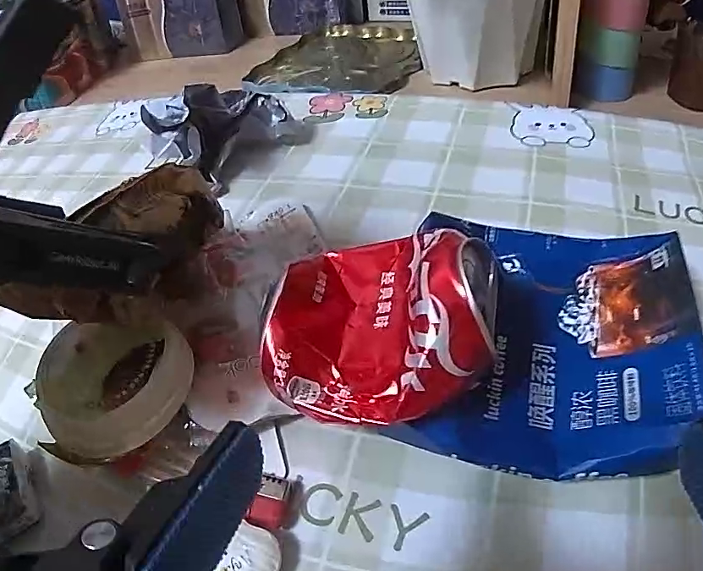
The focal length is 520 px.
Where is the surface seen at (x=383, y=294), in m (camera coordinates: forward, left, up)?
(0.239, -0.015, -0.004)

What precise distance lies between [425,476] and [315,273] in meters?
0.105

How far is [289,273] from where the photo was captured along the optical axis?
0.236 m

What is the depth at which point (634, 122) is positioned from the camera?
396mm

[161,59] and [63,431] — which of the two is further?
[161,59]

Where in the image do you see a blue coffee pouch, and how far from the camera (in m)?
[600, 365], 0.218 m

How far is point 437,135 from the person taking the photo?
41.0 centimetres

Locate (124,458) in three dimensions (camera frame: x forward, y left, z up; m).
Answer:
(0.224, 0.113, -0.080)

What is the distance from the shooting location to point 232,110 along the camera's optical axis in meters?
0.388

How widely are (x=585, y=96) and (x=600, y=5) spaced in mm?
104

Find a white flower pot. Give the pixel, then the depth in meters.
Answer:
(472,10), 0.447 meters

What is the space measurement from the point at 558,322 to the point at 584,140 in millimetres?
214

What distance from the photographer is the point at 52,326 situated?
12.71 inches

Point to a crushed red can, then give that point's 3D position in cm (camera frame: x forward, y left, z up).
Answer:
[387, 322], at (22.6, -1.5, -1.6)

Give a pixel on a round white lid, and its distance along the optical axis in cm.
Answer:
(243,565), 18.8 cm

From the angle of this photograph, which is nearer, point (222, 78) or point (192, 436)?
point (192, 436)

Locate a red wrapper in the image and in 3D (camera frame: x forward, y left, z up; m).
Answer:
(270, 505), at (0.208, 0.038, -0.093)

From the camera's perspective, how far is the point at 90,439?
0.209 meters

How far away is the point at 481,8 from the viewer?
44.2cm

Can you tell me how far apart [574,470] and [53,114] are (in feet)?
2.422

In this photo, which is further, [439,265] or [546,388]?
[546,388]

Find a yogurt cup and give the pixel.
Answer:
(117, 365)

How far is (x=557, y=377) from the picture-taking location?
0.223 metres
